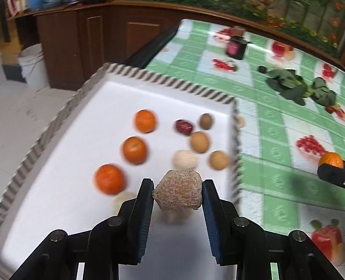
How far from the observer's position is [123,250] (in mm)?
67

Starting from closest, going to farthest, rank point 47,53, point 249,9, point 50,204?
point 50,204 < point 249,9 < point 47,53

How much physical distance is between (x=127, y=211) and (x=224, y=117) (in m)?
0.255

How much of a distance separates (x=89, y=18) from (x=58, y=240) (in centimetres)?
145.2

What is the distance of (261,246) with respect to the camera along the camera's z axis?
0.201 ft

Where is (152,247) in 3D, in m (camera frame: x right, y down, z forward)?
(-0.020, 0.104, 0.168)

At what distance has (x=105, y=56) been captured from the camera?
1391mm

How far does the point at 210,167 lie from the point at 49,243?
20.8 centimetres

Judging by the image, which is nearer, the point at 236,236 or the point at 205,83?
the point at 236,236

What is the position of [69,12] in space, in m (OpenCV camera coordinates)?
(-0.704, -0.864, 0.980)

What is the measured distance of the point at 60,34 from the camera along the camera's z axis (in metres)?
1.112

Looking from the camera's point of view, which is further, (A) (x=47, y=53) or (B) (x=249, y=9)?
(A) (x=47, y=53)

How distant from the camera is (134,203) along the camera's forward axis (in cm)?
9.4

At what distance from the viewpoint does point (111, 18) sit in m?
1.156

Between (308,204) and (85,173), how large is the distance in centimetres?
30.0

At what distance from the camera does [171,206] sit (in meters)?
0.110

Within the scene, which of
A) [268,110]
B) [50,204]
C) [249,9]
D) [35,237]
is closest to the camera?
[35,237]

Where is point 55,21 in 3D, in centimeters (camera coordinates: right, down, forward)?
(-85.2, -85.0, 103.0)

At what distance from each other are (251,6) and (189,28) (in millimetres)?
838

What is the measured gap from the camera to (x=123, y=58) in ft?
4.601

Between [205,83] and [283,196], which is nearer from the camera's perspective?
[283,196]

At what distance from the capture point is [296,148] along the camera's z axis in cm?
29.2
